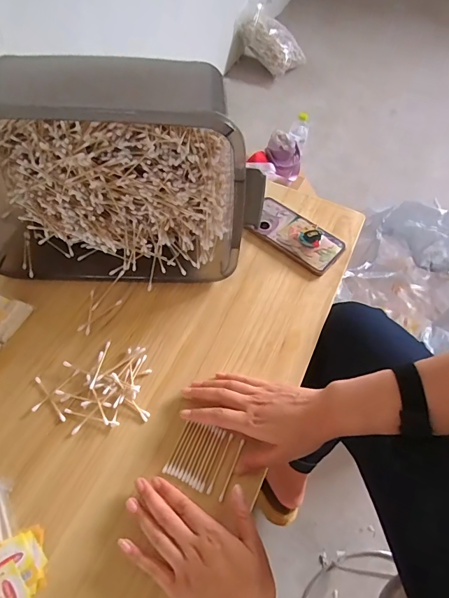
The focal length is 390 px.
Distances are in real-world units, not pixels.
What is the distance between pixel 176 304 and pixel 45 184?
0.776 feet

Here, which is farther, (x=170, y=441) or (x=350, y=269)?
(x=350, y=269)

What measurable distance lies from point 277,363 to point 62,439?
0.918 ft

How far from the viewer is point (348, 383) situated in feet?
1.342

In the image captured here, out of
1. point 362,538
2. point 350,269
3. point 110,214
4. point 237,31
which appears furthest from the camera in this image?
point 237,31

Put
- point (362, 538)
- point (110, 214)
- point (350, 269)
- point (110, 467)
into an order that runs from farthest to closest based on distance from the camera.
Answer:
point (350, 269), point (362, 538), point (110, 214), point (110, 467)

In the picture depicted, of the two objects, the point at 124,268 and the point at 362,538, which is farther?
the point at 362,538

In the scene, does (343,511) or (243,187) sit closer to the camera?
(243,187)

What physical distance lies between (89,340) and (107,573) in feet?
0.866

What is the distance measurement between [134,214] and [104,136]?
0.106m

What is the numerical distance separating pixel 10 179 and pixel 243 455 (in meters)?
0.491

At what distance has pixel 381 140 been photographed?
159.6cm

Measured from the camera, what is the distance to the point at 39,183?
1.703 ft

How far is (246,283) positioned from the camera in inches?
22.37

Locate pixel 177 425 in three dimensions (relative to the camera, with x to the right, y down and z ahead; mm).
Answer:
(-57, 153, 469)

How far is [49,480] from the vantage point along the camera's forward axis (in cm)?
43.5

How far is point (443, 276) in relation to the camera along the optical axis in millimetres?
1123

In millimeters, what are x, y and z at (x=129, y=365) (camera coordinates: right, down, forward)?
(-122, 85, 503)

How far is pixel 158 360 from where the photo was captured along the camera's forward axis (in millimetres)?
511

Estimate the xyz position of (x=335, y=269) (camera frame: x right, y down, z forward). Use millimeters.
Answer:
(169, -45, 597)

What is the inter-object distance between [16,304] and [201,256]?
0.260 meters

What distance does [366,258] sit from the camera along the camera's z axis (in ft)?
3.470

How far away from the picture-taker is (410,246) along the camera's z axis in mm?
1116
